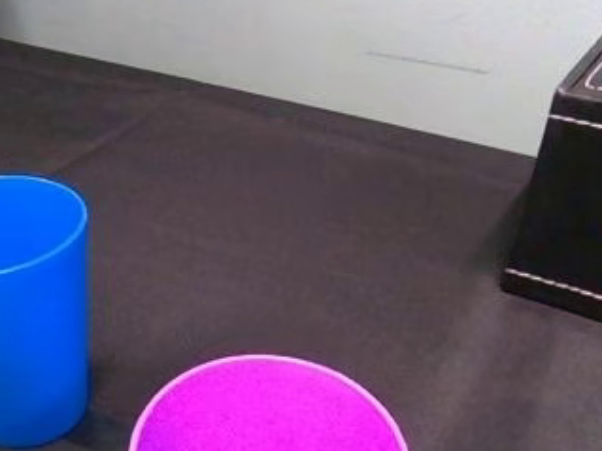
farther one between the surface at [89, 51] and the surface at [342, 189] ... surface at [89, 51]
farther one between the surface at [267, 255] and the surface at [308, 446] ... surface at [267, 255]
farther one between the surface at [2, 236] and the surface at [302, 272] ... surface at [302, 272]
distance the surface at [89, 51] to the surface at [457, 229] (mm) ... 706
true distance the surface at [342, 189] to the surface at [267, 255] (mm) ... 81
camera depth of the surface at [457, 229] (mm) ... 400
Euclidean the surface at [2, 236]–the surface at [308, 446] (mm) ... 151
